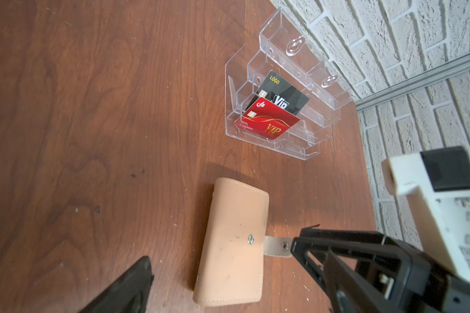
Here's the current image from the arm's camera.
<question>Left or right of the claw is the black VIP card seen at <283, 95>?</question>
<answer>Hmm, right.</answer>
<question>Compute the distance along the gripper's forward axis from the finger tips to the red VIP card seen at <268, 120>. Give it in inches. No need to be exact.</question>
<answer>About 7 inches along the axis.</answer>
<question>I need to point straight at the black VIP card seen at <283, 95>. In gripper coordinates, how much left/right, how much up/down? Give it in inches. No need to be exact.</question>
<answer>Shift 2 inches right and 2 inches up.</answer>
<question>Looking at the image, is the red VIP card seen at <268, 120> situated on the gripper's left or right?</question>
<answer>Right!</answer>
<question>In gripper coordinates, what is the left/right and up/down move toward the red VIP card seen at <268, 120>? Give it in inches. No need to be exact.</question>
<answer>It's 2 inches right and 1 inch up in the gripper's frame.</answer>
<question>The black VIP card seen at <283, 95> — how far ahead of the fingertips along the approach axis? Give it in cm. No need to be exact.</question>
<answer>18 centimetres in the pointing direction.</answer>
